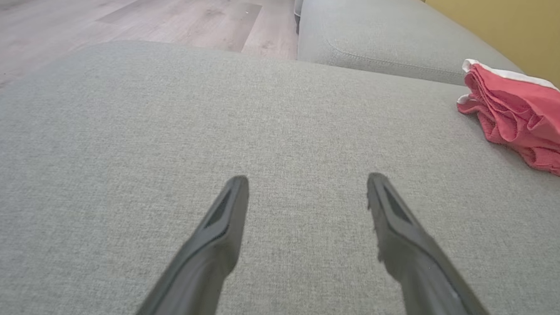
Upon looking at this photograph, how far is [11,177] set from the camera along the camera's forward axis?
22.6 centimetres

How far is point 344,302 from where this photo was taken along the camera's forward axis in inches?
7.03

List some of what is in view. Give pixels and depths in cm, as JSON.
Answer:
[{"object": "garment", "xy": [544, 124], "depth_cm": 25.7}]

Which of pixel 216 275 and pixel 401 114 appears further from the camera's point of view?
pixel 401 114

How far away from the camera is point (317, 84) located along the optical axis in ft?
1.27

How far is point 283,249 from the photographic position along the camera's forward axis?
19.9 centimetres

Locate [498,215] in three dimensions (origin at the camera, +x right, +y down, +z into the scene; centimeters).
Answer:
(18.0, 4.8, 23.5)

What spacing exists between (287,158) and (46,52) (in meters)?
1.42

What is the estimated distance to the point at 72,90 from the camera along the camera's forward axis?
329mm

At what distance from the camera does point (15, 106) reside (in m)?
0.30

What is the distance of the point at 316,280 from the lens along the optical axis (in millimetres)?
186

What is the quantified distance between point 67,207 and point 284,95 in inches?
8.98

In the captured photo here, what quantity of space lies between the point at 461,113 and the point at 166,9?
77.24 inches

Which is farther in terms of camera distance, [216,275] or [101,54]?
[101,54]

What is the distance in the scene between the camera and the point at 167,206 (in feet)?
0.71

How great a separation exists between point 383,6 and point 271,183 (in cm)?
96.6

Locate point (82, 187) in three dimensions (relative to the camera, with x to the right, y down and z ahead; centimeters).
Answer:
(-13.7, 2.1, 22.2)

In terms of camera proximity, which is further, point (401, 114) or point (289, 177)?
point (401, 114)
